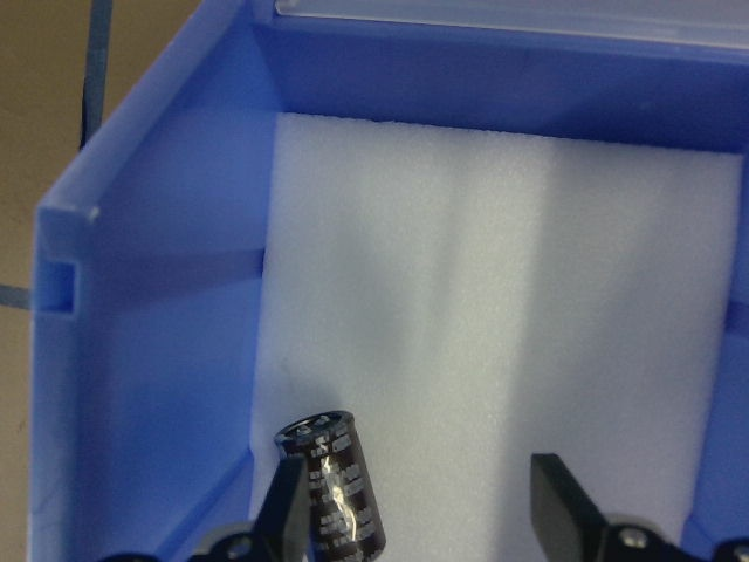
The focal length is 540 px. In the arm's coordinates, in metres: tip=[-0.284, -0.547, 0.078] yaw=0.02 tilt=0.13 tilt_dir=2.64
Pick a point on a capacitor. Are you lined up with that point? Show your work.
Capacitor: at (346, 532)
Spot straight below the gripper: (424, 415)
Error right in the picture ~ -0.029 m
Error up in the picture ~ -0.037 m
Picture right, in the arm's axes = (cos(yaw), sin(yaw)) = (cos(0.02), sin(0.02)) = (1.000, 0.020)
Picture up, in the arm's axes = (-sin(yaw), cos(yaw)) = (-0.020, 1.000)
Move = error right * picture right + error up * picture up = -0.029 * (1.000, 0.020) + (-0.037) * (-0.020, 1.000) = (-0.028, -0.038) m
Target = tip + move = (-0.284, -0.547) + (-0.028, -0.038) = (-0.312, -0.585) m
Length of the move = sqrt((-0.028)**2 + (-0.038)**2) = 0.047 m
Lined up (within 0.02 m)? 0.047 >= 0.02, so no
